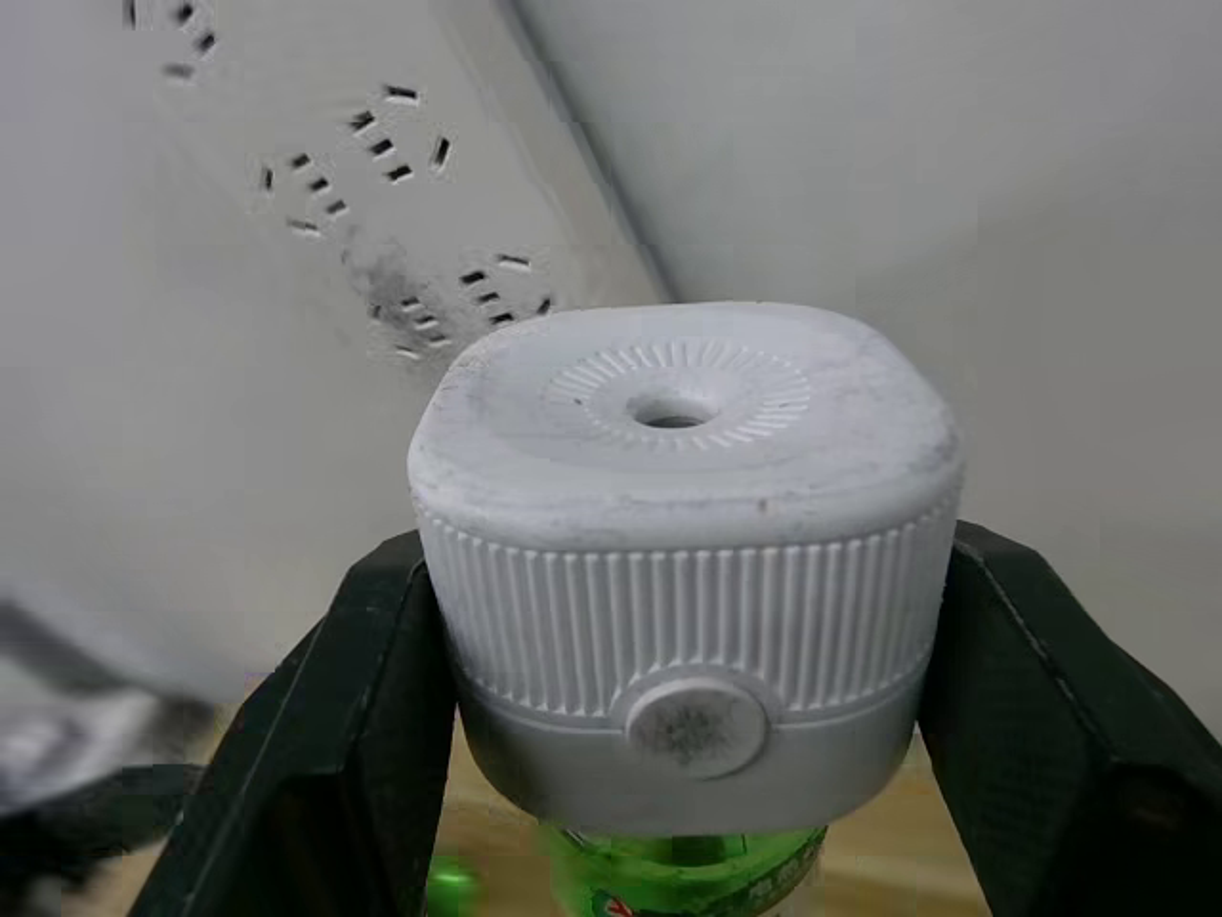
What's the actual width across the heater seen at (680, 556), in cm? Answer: Roughly 4.9 centimetres.
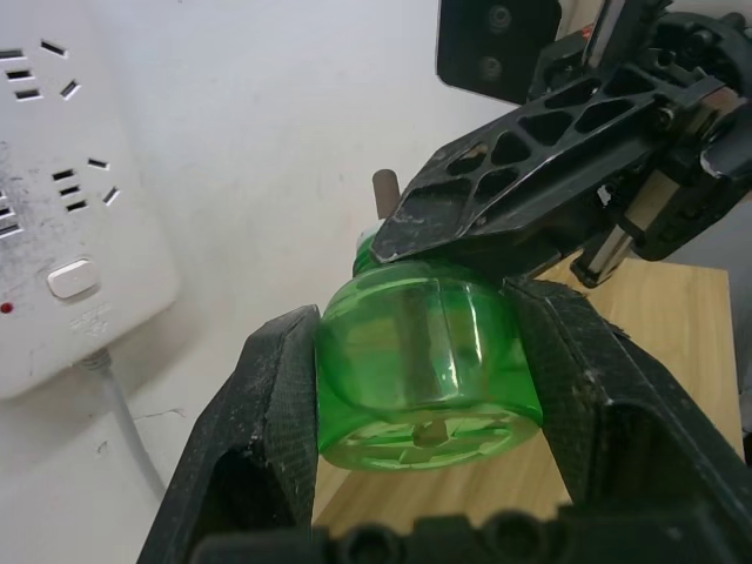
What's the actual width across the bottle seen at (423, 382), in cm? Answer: Roughly 4.2 centimetres.
